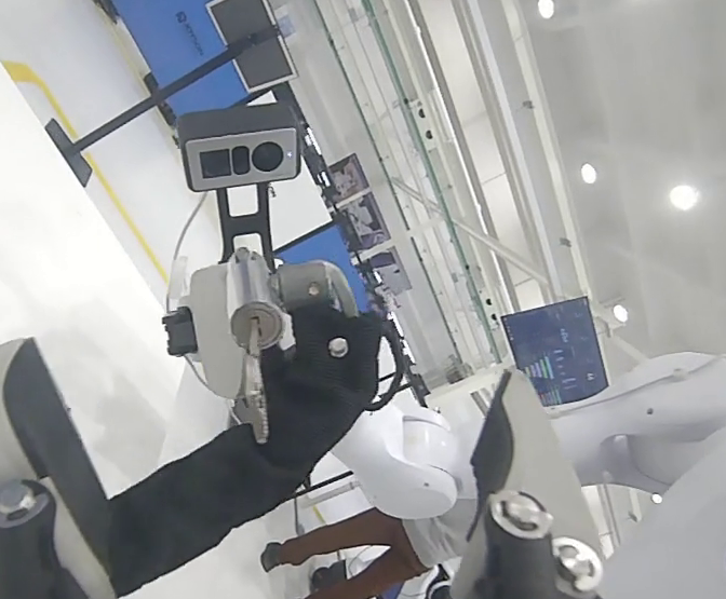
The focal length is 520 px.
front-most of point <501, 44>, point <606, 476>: Point <606, 476>
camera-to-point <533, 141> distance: 4.97 m
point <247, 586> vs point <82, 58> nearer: Point <247, 586>
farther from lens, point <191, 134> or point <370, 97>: Point <370, 97>
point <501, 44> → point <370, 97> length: 1.19 m
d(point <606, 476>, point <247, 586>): 1.93 m
